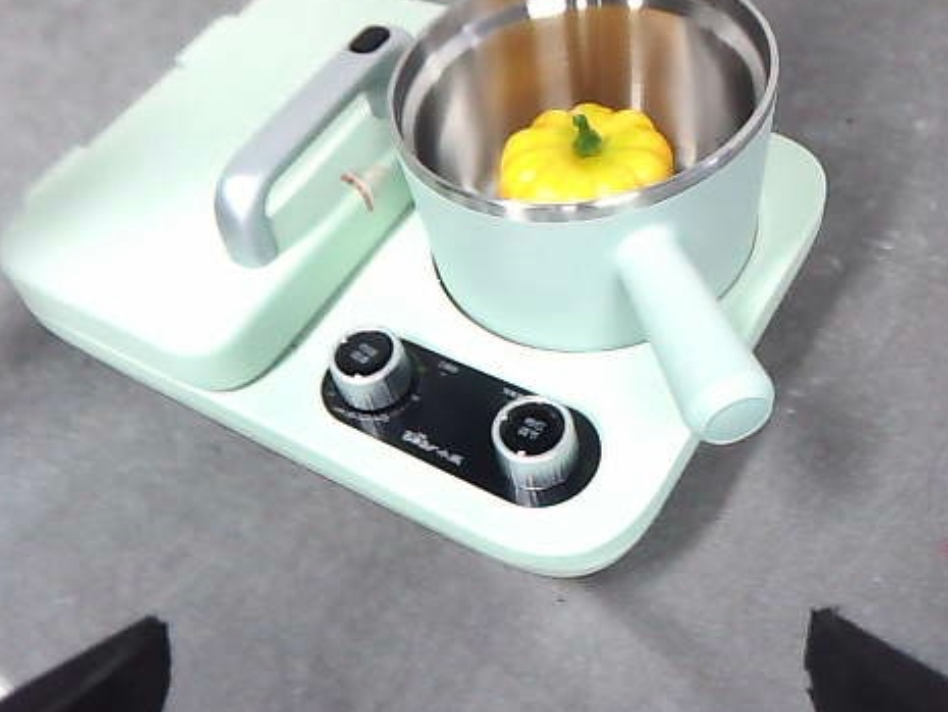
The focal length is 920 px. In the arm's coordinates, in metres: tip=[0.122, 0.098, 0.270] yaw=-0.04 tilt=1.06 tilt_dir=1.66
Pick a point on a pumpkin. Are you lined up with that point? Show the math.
Pumpkin: at (588, 154)
Spot straight below the gripper: below the image
Error right in the image: about 0.014 m
Error up in the image: about 0.268 m
Image right, in the arm's axes = (cos(yaw), sin(yaw)) = (cos(-0.04), sin(-0.04)) = (0.999, -0.040)
Image up, in the arm's axes = (-sin(yaw), cos(yaw)) = (0.040, 0.999)
Move = error right * image right + error up * image up = 0.014 * (0.999, -0.040) + 0.268 * (0.040, 0.999) = (0.025, 0.267) m
New position = tip + move = (0.122, 0.098) + (0.025, 0.267) = (0.147, 0.365) m
Length of the move = sqrt(0.025^2 + 0.267^2) = 0.268 m
Lined up (within 0.02 m)? 0.268 >= 0.02, so no
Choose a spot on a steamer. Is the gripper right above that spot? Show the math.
Steamer: at (604, 243)
Spot straight below the gripper: below the image
Error right in the image: about 0.017 m
Error up in the image: about 0.215 m
Image right, in the arm's axes = (cos(yaw), sin(yaw)) = (cos(-0.04), sin(-0.04)) = (0.999, -0.040)
Image up, in the arm's axes = (-sin(yaw), cos(yaw)) = (0.040, 0.999)
Move = error right * image right + error up * image up = 0.017 * (0.999, -0.040) + 0.215 * (0.040, 0.999) = (0.026, 0.214) m
New position = tip + move = (0.122, 0.098) + (0.026, 0.214) = (0.148, 0.312) m
Length of the move = sqrt(0.026^2 + 0.214^2) = 0.216 m
Lined up (within 0.02 m)? 0.216 >= 0.02, so no
